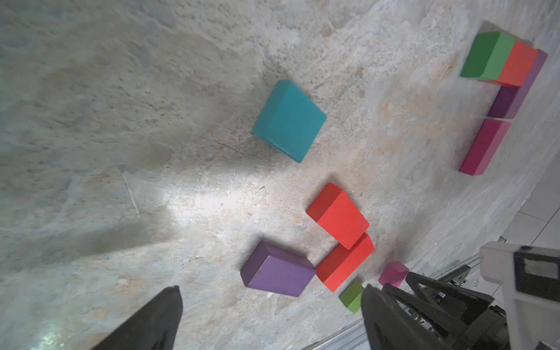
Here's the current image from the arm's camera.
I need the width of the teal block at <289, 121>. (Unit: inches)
Around 1.3 inches, I'd say.
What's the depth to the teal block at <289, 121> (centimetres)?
9.9 centimetres or so.
